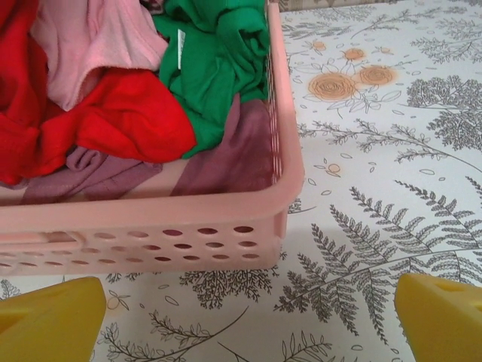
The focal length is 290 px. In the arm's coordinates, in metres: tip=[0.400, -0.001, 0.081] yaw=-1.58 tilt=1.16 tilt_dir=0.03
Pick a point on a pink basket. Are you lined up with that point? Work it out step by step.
Pink basket: at (224, 230)
Spot straight below the gripper: (262, 337)
Gap right in the picture ≈ -0.010 m
Gap up in the picture ≈ 0.027 m
Picture right, in the arm's axes = (cos(yaw), sin(yaw)) = (cos(-1.58), sin(-1.58)) = (-0.009, -1.000)
Picture up, in the arm's axes = (-sin(yaw), cos(yaw)) = (1.000, -0.009)
Move = gap right * picture right + gap up * picture up = -0.010 * (-0.009, -1.000) + 0.027 * (1.000, -0.009) = (0.027, 0.010) m
Target = tip + move = (0.400, -0.001) + (0.027, 0.010) = (0.427, 0.009) m
Distance to move = sqrt(0.027^2 + 0.010^2) = 0.029 m
Lined up (within 0.02 m)? 0.029 >= 0.02, so no
